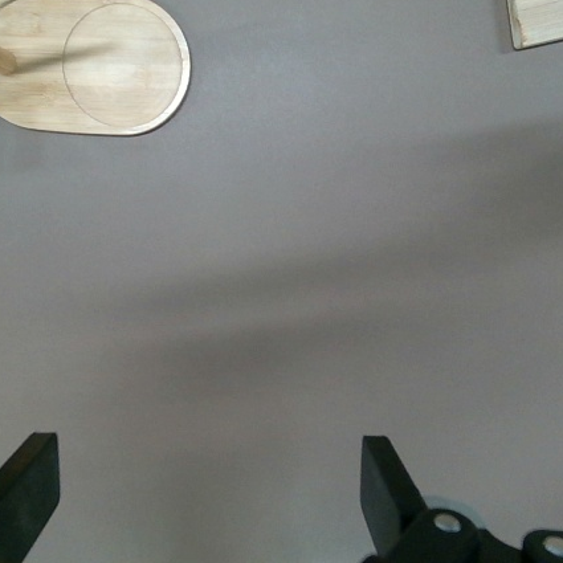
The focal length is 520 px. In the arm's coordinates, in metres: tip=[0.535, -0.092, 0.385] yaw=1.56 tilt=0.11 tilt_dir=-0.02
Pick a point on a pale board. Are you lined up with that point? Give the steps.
Pale board: at (102, 58)
Where the gripper would land: (234, 237)
Offset right in the image ≈ -0.127 m
Offset up in the image ≈ 0.184 m
Image right, in the arm's axes = (cos(yaw), sin(yaw)) = (cos(1.56), sin(1.56)) = (0.011, 1.000)
Image up, in the arm's axes = (-sin(yaw), cos(yaw)) = (-1.000, 0.011)
Move = offset right × image right + offset up × image up = -0.127 × (0.011, 1.000) + 0.184 × (-1.000, 0.011) = (-0.185, -0.125) m
Goal = tip + move = (0.535, -0.092) + (-0.185, -0.125) = (0.350, -0.217) m
Length of the move = √((-0.185)² + (-0.125)²) = 0.223 m
Lined up (within 0.02 m)? 0.223 ≥ 0.02, so no
